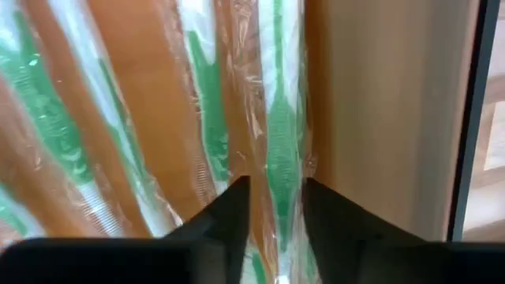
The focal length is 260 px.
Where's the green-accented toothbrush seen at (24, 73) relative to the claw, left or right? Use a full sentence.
With the gripper as reference, the green-accented toothbrush seen at (24, 73) sits to the left.
